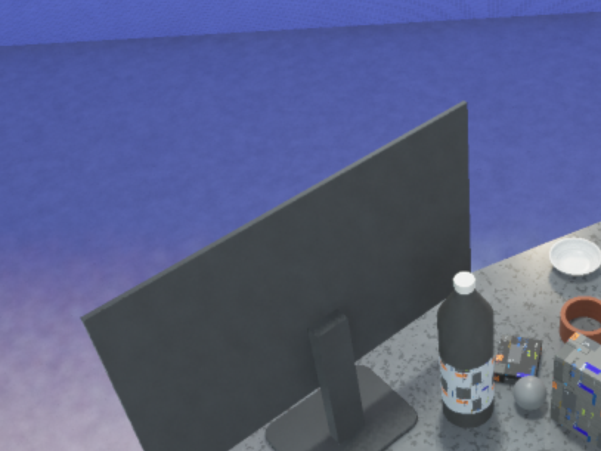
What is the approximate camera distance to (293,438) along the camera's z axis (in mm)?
1473

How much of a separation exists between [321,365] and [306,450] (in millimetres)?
206

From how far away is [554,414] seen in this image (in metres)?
1.413

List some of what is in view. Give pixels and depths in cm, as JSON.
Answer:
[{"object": "bottle", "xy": [467, 354], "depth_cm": 131.4}]

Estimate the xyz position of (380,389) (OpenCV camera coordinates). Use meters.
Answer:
(0.138, 0.284, 1.517)

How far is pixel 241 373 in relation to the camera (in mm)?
1251

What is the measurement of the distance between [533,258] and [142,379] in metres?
0.877

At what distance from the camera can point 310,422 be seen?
1.491 meters

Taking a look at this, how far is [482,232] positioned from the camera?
292.4 centimetres

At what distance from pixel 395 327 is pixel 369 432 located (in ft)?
0.603

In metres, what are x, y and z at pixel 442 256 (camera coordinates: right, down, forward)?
(0.229, 0.050, 1.407)

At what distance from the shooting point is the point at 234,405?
4.190ft

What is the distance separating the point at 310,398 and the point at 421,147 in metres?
0.523

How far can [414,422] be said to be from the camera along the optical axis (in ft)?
4.778

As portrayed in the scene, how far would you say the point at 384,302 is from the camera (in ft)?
4.507
